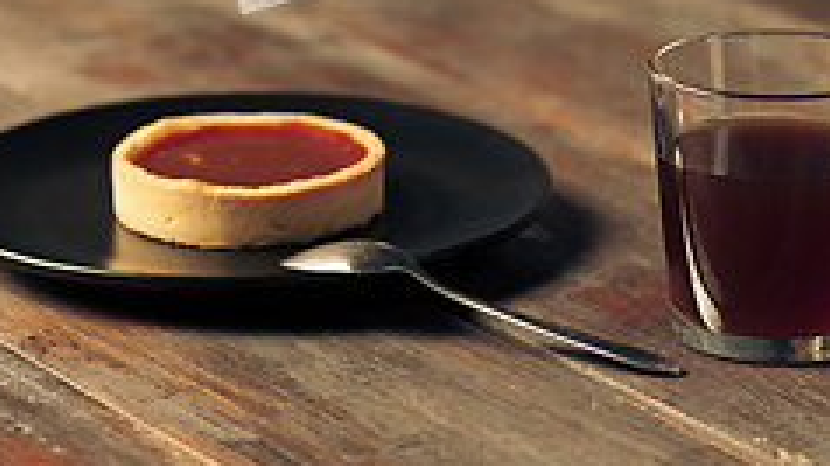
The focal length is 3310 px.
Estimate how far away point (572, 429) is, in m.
0.91
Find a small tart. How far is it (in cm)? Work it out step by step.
Location: (246, 180)
Edges: (113, 183), (383, 176)
Span in the image = √((383 - 113)² + (183 - 176)²) = 270 px
Real span ≈ 8.2 cm
Distance = focal length · real span / span in the image = 3310 · 8.2 / 270 = 100.5 cm
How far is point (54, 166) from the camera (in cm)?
106.3
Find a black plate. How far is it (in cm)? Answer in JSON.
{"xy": [85, 240], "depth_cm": 100.2}
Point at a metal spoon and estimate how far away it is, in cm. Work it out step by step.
Location: (481, 306)
Edges: (285, 257), (681, 376)
Span in the image = √((681 - 285)² + (376 - 257)²) = 413 px
Real span ≈ 12.2 cm
Distance = focal length · real span / span in the image = 3310 · 12.2 / 413 = 97.8 cm
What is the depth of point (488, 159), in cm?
106.8
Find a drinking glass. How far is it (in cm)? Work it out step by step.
Location: (782, 190)
Edges: (779, 33), (786, 359)
Span in the image = √((786 - 779)² + (359 - 33)²) = 326 px
Real span ≈ 9.3 cm
Distance = focal length · real span / span in the image = 3310 · 9.3 / 326 = 94.4 cm
